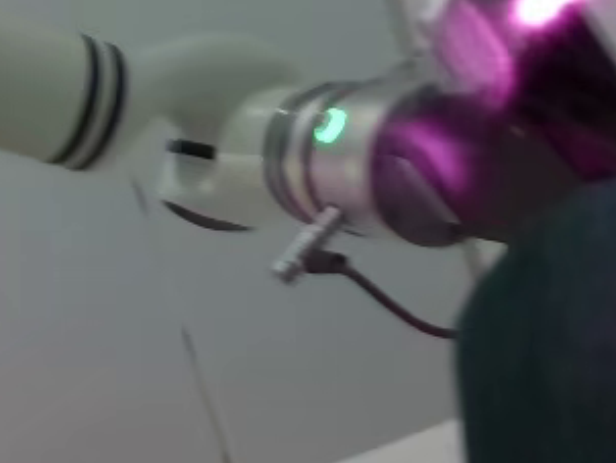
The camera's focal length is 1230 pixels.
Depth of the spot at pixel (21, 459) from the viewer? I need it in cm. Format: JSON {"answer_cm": 151.8}
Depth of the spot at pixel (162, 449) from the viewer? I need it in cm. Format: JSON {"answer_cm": 152.9}
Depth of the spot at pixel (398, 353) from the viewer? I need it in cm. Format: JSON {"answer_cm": 153.0}
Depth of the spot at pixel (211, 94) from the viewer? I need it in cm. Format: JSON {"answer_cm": 56.1}
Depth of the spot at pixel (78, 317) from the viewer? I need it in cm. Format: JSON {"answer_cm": 150.3}
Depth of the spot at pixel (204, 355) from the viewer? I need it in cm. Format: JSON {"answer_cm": 151.9}
